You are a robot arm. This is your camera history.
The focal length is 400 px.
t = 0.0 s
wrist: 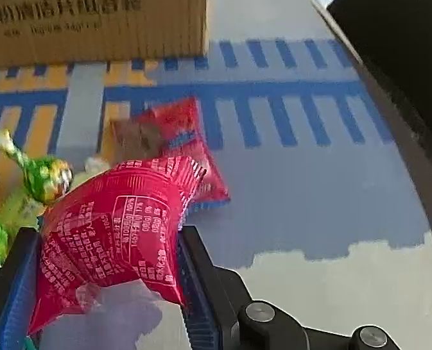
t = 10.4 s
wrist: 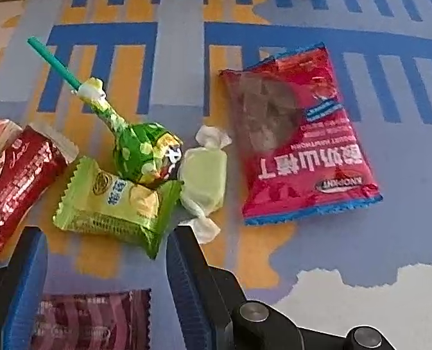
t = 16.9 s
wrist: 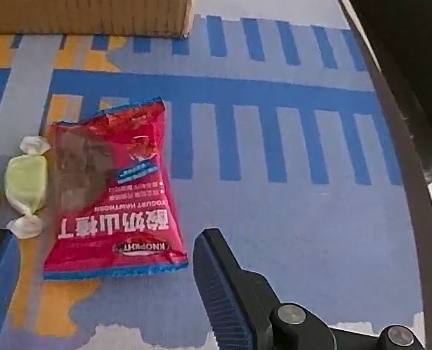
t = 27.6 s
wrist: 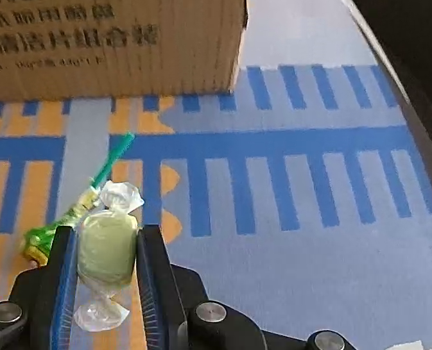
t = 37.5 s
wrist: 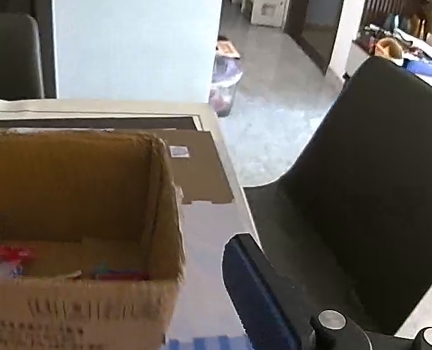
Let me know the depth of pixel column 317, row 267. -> 75.7 centimetres
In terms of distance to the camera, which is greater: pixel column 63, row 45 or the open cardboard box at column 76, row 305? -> pixel column 63, row 45
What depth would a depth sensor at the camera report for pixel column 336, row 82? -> 262.1 centimetres
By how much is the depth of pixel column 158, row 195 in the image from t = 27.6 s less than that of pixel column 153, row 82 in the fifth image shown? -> 126.7 centimetres
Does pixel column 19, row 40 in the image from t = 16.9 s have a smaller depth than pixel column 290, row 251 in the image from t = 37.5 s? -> yes
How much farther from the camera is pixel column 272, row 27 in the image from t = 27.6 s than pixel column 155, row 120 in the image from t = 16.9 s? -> 10.8 centimetres
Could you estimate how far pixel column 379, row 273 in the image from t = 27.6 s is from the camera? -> 19.1 centimetres
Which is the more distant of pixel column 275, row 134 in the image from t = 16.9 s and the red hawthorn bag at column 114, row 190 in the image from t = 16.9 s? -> pixel column 275, row 134 in the image from t = 16.9 s
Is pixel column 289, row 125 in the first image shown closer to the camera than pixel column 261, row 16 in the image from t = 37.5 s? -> yes
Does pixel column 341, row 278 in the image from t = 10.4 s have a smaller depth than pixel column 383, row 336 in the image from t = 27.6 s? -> yes
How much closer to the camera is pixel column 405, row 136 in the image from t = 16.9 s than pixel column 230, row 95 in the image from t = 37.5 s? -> 185.0 centimetres
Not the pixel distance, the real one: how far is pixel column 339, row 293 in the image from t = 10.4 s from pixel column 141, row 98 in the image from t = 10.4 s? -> 12.2 centimetres
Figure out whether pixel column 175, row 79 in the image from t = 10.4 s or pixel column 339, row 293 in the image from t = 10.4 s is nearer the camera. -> pixel column 339, row 293 in the image from t = 10.4 s
